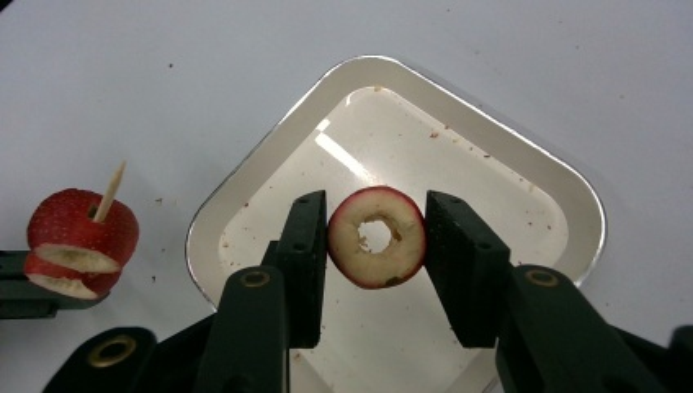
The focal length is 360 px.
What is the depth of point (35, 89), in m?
0.283
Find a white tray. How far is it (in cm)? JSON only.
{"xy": [378, 128], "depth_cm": 19.0}
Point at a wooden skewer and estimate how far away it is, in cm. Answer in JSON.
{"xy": [107, 200], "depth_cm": 13.1}
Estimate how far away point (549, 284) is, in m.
0.065
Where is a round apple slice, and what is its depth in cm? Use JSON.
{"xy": [381, 269], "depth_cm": 8.1}
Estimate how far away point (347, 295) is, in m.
0.168
